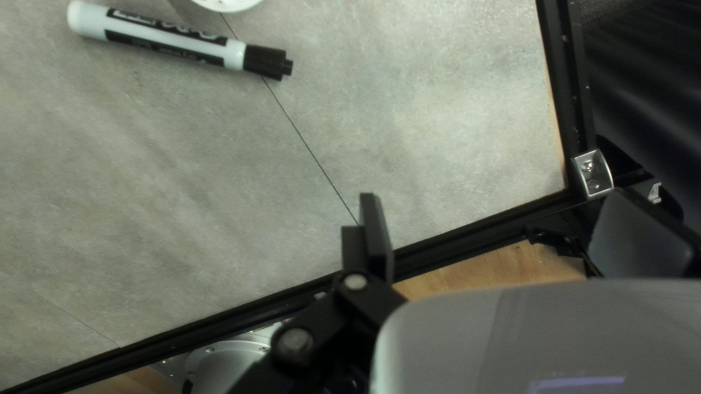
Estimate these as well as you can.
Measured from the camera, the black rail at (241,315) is 36.1 centimeters away.
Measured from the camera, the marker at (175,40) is 20.8 centimeters away.
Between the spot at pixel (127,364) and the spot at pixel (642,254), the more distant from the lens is the spot at pixel (127,364).
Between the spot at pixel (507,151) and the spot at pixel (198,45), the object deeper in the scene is the spot at pixel (507,151).
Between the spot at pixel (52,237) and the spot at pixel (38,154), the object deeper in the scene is the spot at pixel (52,237).
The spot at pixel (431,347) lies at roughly 7.1 centimeters from the camera.
